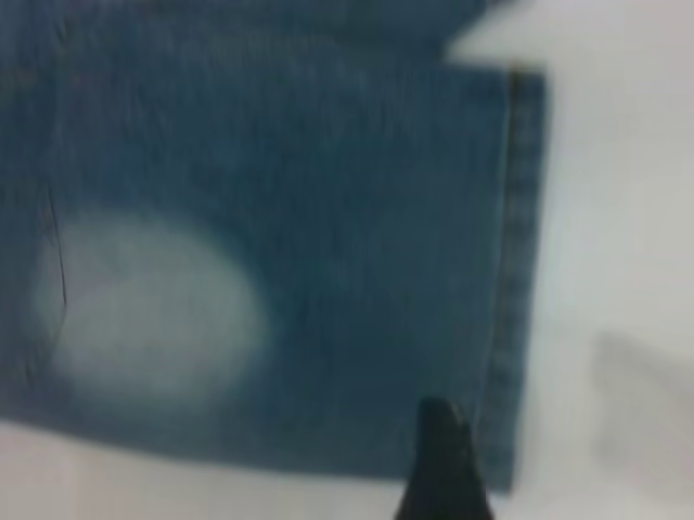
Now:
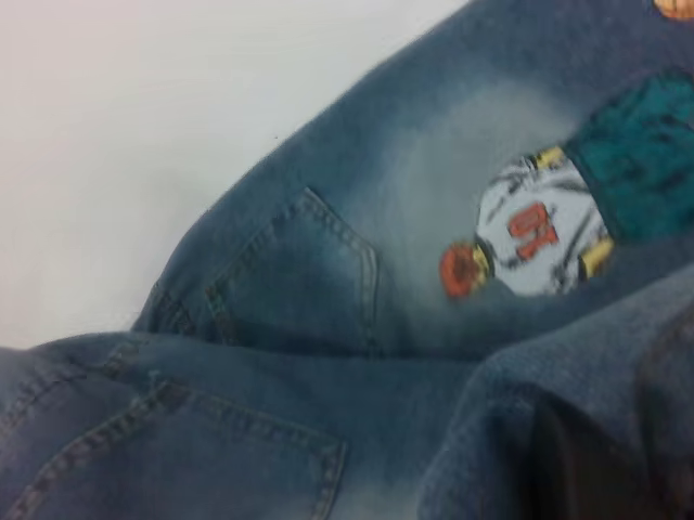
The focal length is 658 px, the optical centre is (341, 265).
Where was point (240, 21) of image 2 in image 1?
out of view
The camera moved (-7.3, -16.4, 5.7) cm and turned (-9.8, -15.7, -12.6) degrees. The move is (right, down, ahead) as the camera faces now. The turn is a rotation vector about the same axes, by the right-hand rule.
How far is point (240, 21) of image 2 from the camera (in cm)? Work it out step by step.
In image 1: out of view, so can't triangulate
Depth by eye ≈ 44.9 cm
